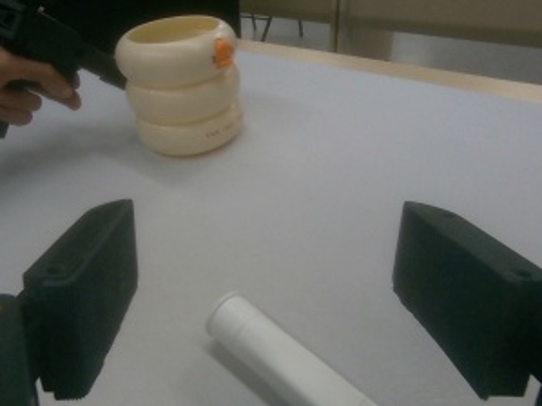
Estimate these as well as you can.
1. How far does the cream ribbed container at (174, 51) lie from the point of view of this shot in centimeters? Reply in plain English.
The camera sees the cream ribbed container at (174, 51) at a depth of 31.2 centimetres.
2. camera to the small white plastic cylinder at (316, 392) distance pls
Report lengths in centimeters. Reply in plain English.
The distance from the camera to the small white plastic cylinder at (316, 392) is 16.2 centimetres.
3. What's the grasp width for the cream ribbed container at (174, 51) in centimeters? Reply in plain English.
The width of the cream ribbed container at (174, 51) is 9.7 centimetres.
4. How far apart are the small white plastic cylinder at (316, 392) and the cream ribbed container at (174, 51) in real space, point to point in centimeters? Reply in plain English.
A straight line from the small white plastic cylinder at (316, 392) to the cream ribbed container at (174, 51) would be 25.9 centimetres long.
